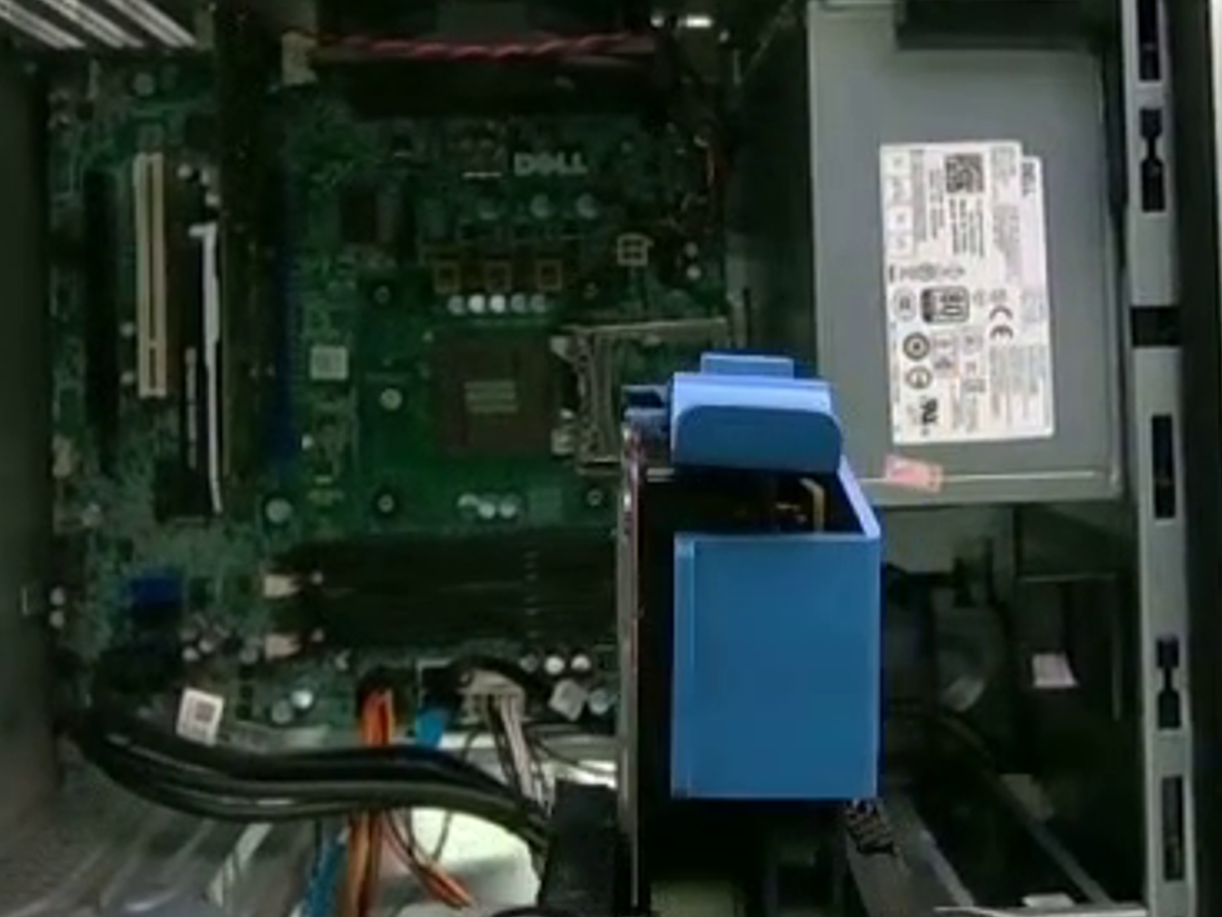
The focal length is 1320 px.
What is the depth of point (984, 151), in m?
0.342
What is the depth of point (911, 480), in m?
0.339
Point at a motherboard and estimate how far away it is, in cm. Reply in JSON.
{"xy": [356, 313], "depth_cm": 47.3}
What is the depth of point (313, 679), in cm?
46.6
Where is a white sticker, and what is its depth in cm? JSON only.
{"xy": [967, 327], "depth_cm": 34.1}
